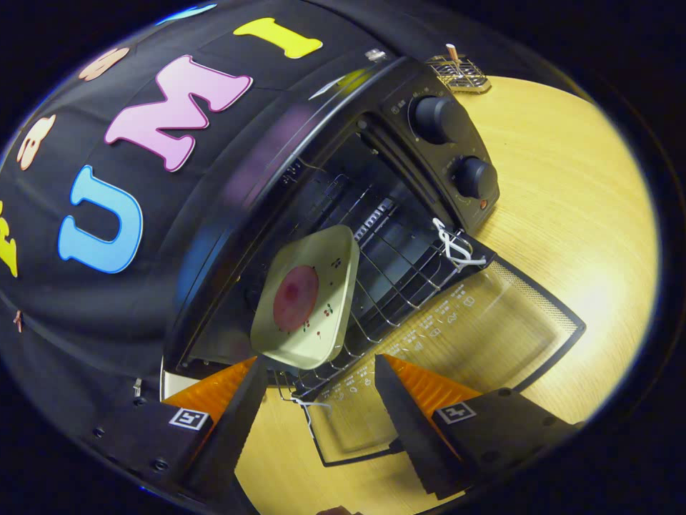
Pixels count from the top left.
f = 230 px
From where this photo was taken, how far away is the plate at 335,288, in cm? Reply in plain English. Along the camera's viewing axis, the plate at 335,288 is 19cm out.
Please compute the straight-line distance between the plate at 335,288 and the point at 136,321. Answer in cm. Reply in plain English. Straight-line distance, the plate at 335,288 to the point at 136,321: 79cm.
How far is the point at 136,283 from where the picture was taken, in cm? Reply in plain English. The depth of the point at 136,283 is 50cm.
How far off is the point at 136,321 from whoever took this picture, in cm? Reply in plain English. The estimated depth of the point at 136,321 from the camera is 53cm.
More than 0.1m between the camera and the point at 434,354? Yes.
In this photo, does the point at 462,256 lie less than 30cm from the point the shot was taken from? Yes.
